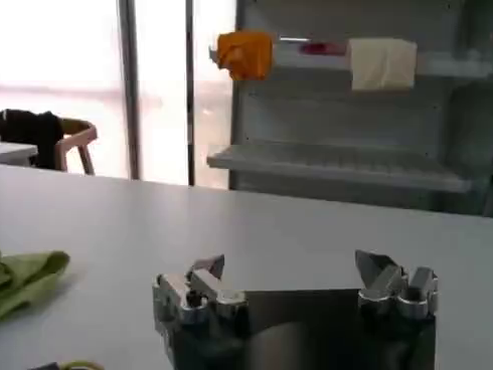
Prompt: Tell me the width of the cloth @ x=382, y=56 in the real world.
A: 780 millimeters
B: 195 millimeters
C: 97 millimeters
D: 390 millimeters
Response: B

